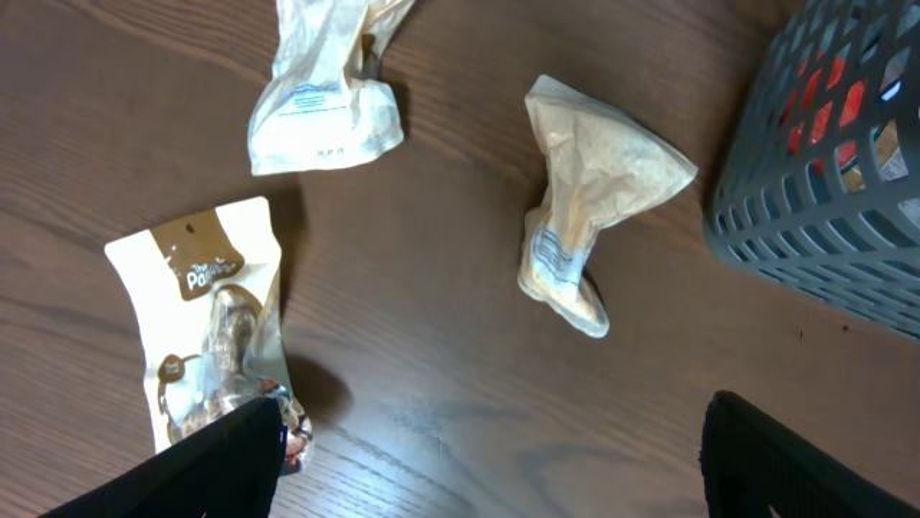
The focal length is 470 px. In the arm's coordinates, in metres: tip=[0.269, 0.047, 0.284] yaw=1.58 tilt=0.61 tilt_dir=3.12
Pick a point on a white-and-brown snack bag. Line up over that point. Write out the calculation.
White-and-brown snack bag: at (217, 338)
Spot straight below the gripper: (452, 354)
Offset right in the picture ≈ -0.176 m
Offset up in the picture ≈ 0.011 m
Picture right, in the arm's axes = (cos(yaw), sin(yaw)) = (cos(1.58), sin(1.58)) = (-0.009, 1.000)
Picture up, in the arm's axes = (-sin(yaw), cos(yaw)) = (-1.000, -0.009)
Move = offset right · picture right + offset up · picture up = -0.176 · (-0.009, 1.000) + 0.011 · (-1.000, -0.009) = (-0.009, -0.176) m
Target = tip + move = (0.269, 0.047) + (-0.009, -0.176) = (0.260, -0.129) m
Distance to move = √((-0.009)² + (-0.176)²) = 0.176 m
Lined up before the move (within 0.02 m)? 0.176 ≥ 0.02, so no
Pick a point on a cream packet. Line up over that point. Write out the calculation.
Cream packet: at (324, 87)
Spot straight below the gripper: (452, 354)
Offset right in the picture ≈ -0.101 m
Offset up in the picture ≈ 0.201 m
Picture right, in the arm's axes = (cos(yaw), sin(yaw)) = (cos(1.58), sin(1.58)) = (-0.009, 1.000)
Picture up, in the arm's axes = (-sin(yaw), cos(yaw)) = (-1.000, -0.009)
Move = offset right · picture right + offset up · picture up = -0.101 · (-0.009, 1.000) + 0.201 · (-1.000, -0.009) = (-0.200, -0.103) m
Target = tip + move = (0.269, 0.047) + (-0.200, -0.103) = (0.069, -0.056) m
Distance to move = √((-0.200)² + (-0.103)²) = 0.225 m
Lined up before the move (within 0.02 m)? 0.225 ≥ 0.02, so no
